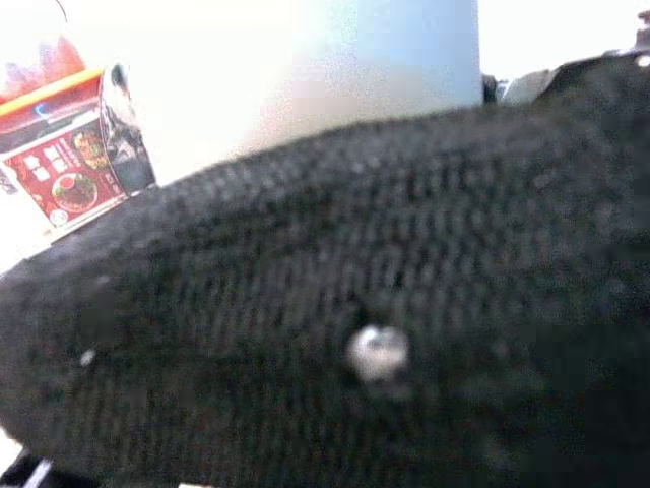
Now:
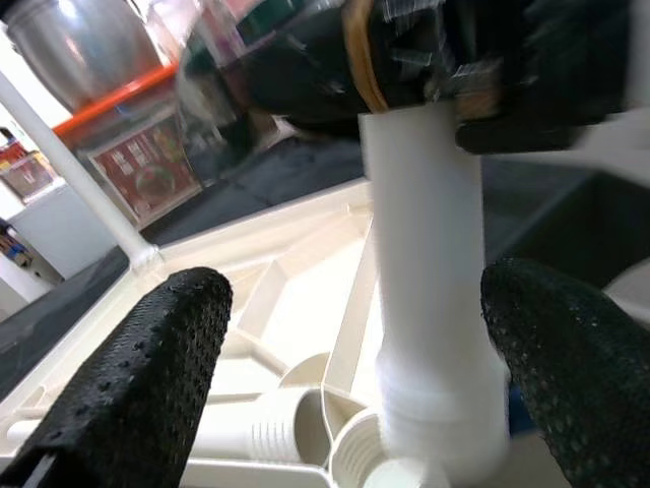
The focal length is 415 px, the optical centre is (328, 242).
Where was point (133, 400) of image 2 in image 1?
on the gripper
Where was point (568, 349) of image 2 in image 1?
on the gripper
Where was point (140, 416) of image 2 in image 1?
on the gripper
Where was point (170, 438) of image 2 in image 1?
on the gripper
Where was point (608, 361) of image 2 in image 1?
on the gripper
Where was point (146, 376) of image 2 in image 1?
on the gripper
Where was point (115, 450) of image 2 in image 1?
on the gripper
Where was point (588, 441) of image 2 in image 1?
on the gripper
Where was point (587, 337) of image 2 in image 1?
on the gripper
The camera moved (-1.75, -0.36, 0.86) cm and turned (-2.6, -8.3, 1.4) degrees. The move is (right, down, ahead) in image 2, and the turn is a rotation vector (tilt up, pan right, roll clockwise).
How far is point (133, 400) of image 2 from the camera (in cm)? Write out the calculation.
Match in image 1: it moves with the camera, so can't triangulate
Depth by eye ≈ 5.9 cm
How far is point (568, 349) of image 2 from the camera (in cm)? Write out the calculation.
Match in image 1: it moves with the camera, so can't triangulate
Depth by eye ≈ 7.1 cm
